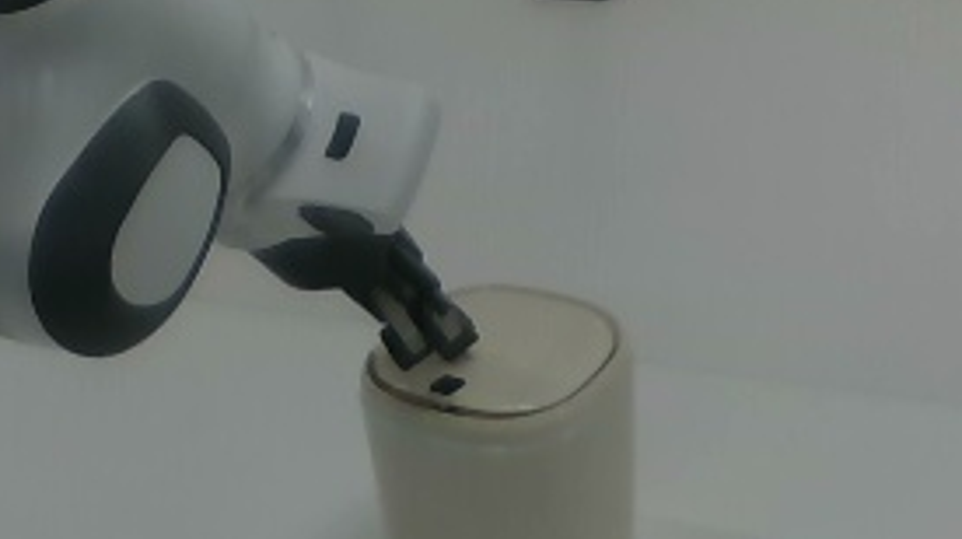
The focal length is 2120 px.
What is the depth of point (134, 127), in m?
0.82
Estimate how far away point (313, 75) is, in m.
0.91
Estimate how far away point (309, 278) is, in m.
0.97
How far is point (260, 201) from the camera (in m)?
0.90
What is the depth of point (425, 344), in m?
0.99
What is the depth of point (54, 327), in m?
0.83
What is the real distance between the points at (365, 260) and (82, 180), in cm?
19.5
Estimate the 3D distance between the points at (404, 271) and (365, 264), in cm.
4.7
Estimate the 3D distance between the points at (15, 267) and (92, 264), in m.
0.03
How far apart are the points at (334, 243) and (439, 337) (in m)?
0.07
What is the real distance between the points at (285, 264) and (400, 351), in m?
0.07
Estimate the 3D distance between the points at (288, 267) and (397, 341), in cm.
7.3
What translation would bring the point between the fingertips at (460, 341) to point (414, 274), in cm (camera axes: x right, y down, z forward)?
-2.9, -2.9, -7.8
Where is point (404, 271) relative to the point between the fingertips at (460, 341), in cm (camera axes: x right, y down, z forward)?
-3.4, -3.0, -8.2
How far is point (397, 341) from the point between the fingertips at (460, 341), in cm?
9.7
